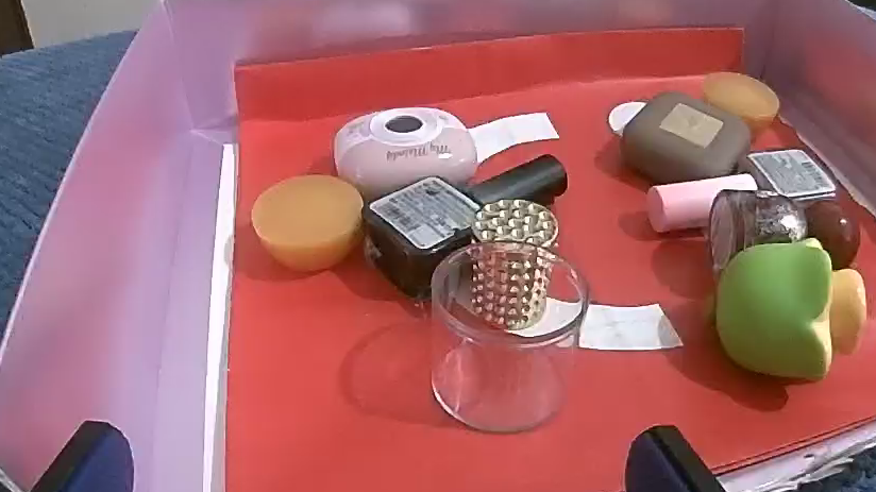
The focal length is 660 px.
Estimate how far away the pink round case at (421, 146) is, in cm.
23.9
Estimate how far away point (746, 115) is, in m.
0.246
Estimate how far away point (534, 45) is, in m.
0.285
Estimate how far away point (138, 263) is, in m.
0.193
